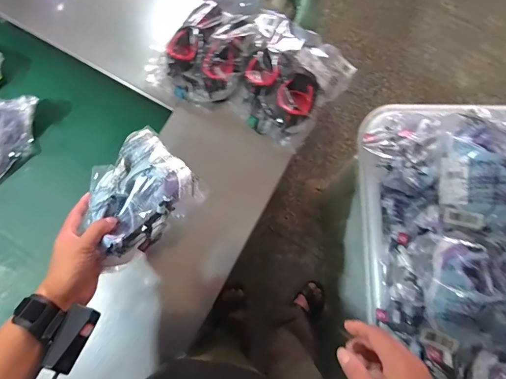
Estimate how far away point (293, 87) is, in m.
0.660
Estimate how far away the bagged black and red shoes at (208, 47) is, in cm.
70.8
